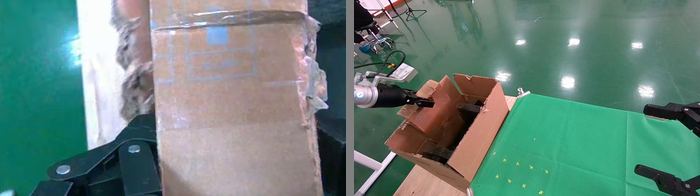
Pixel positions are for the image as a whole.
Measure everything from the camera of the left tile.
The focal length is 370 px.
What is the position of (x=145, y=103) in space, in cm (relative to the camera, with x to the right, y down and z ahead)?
(-1.8, 0.4, 25.2)

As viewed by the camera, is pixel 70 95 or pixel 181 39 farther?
pixel 70 95

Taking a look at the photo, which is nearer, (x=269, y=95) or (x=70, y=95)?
(x=269, y=95)

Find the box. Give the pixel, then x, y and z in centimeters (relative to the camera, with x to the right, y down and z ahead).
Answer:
(230,53), at (1.9, -1.4, 12.1)

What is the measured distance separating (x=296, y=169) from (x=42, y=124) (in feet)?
1.407

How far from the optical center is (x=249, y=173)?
0.391ft

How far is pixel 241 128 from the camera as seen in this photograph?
0.120 m

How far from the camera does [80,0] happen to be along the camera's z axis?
480 millimetres

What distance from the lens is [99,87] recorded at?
1.522ft

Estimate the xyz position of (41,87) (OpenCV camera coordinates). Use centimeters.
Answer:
(-16.8, -1.4, 49.7)

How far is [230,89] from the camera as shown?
0.121m

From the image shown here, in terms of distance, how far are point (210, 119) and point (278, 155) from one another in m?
0.025

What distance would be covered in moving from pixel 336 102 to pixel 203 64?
0.984ft

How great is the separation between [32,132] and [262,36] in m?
0.439

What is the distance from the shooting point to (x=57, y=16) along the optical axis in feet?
1.614

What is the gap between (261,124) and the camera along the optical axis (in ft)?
0.390

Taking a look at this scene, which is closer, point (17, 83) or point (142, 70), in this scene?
point (142, 70)

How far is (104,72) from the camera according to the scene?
0.462 metres
